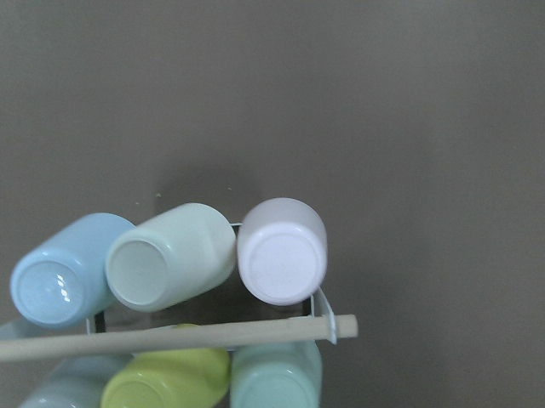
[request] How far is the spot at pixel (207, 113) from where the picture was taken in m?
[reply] 0.419 metres
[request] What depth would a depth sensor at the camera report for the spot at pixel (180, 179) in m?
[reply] 0.416 metres
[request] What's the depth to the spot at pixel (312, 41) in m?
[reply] 0.423 metres
